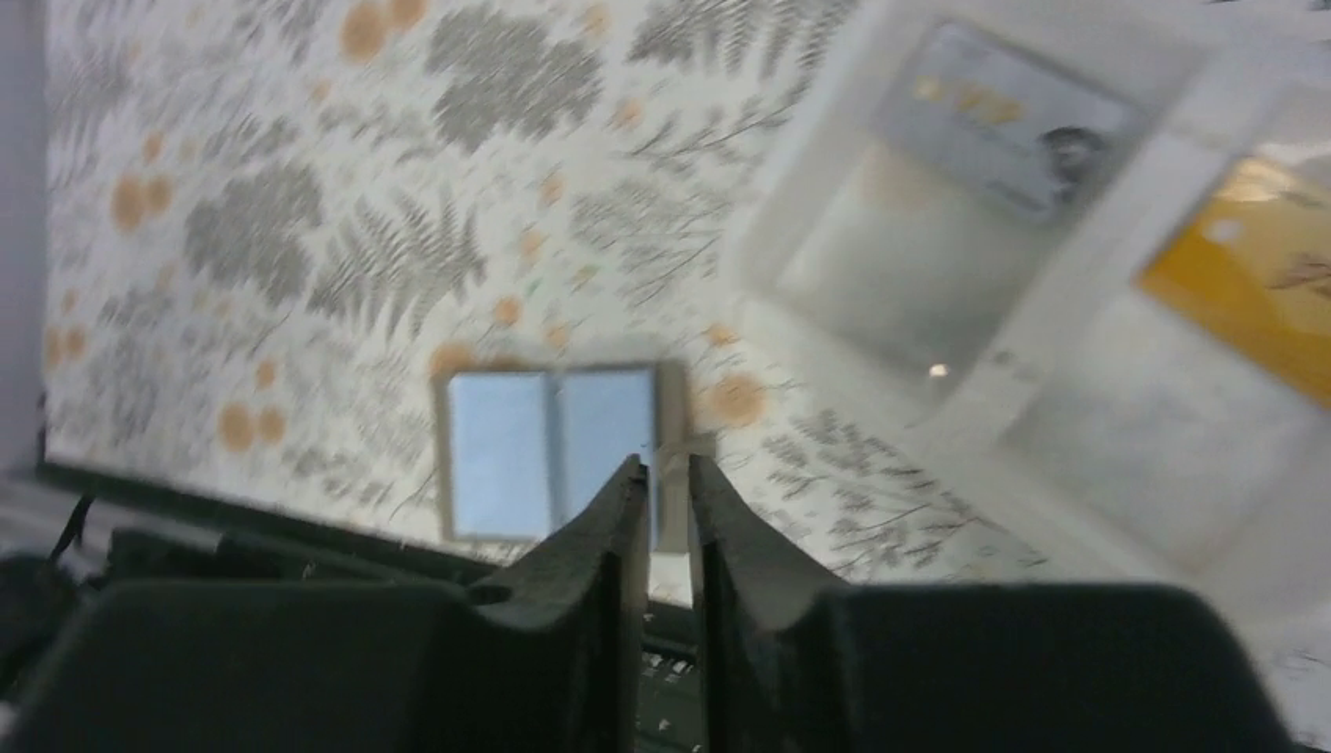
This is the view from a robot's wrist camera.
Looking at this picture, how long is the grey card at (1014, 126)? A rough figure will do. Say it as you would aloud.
Four inches
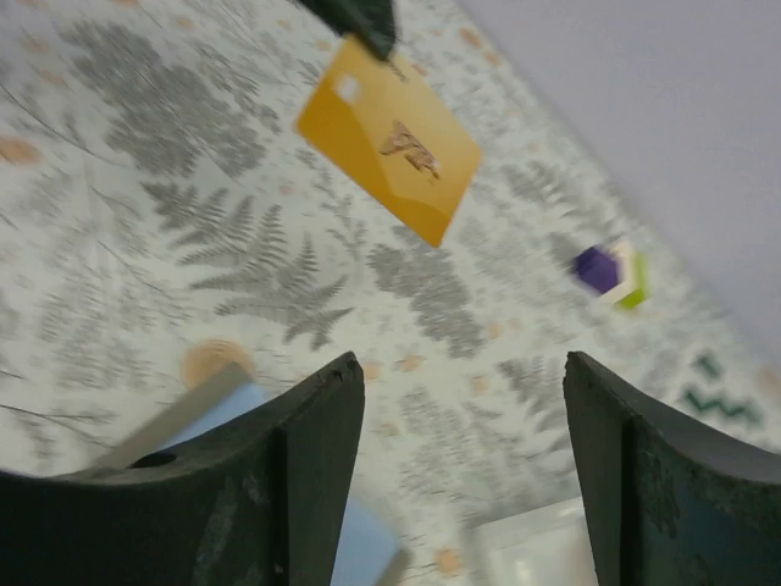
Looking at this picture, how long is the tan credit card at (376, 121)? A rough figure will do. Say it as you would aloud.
Three inches
